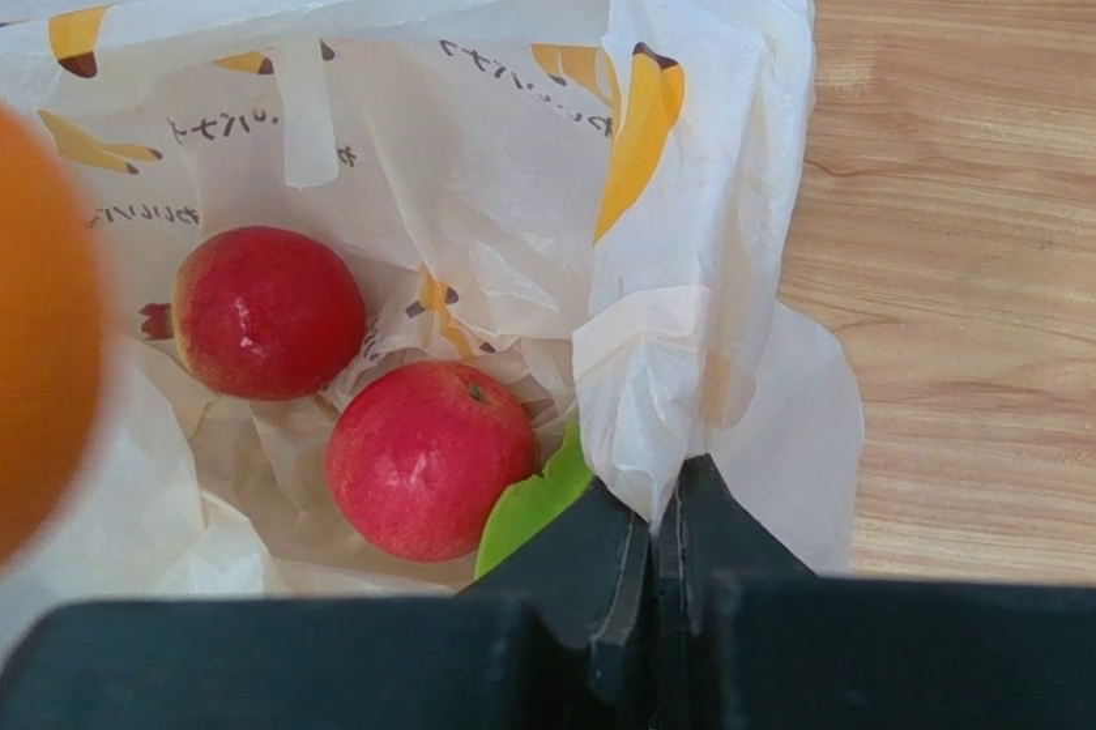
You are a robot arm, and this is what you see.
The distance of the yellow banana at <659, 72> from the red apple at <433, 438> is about 208 mm.
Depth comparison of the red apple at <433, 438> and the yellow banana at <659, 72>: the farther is the red apple.
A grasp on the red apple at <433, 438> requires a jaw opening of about 68 mm.
